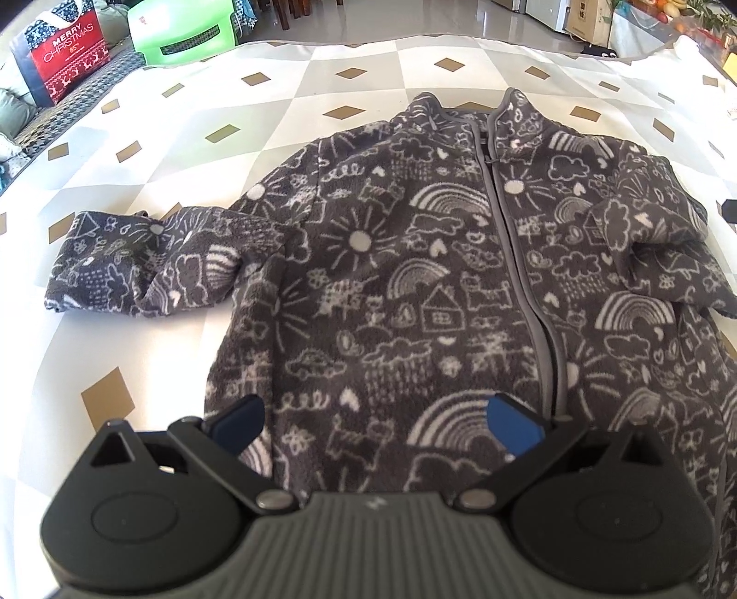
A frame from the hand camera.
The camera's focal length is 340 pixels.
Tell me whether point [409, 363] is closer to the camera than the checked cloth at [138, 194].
yes
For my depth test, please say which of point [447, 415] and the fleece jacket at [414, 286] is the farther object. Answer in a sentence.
The fleece jacket at [414, 286] is the farther one.
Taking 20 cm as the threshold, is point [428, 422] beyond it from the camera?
no
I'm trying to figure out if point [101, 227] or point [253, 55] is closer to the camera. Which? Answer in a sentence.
Point [101, 227] is in front.
